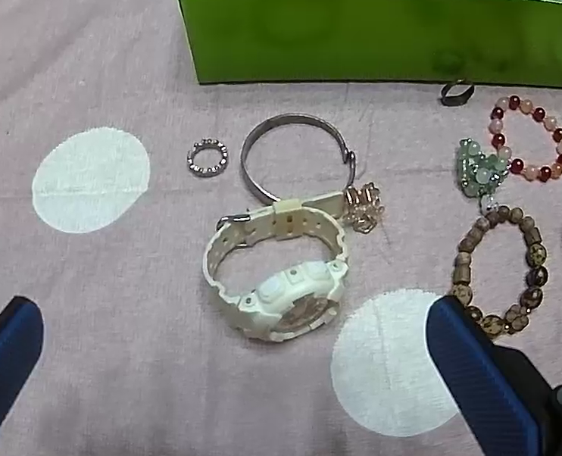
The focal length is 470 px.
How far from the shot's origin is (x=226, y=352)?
20.7 centimetres

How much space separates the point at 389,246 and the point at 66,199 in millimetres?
174

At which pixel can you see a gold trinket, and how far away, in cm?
(363, 209), 23.0 cm

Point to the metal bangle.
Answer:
[294,156]

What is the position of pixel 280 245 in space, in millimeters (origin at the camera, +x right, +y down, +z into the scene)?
(0, 8, 229)

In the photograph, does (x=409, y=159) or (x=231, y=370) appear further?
(x=409, y=159)

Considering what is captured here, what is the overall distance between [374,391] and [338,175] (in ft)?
0.369

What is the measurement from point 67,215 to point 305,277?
0.450ft

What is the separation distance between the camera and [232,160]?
0.249 metres

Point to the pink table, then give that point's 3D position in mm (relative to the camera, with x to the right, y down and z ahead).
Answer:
(82, 65), at (-133, -108, 279)

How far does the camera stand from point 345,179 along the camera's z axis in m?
0.244

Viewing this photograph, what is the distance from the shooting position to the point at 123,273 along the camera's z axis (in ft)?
0.725

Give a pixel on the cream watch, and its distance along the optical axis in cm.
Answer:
[279,285], 18.0 cm

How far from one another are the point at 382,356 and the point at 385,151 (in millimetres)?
111

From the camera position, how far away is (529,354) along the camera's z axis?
0.203m

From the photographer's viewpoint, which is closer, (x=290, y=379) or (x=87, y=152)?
(x=290, y=379)

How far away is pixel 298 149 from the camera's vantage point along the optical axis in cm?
25.2

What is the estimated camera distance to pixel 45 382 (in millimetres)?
196

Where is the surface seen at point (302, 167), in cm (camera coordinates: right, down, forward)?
(1.2, -3.2, 24.7)

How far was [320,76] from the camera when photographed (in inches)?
10.49

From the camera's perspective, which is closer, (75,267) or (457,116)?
(75,267)
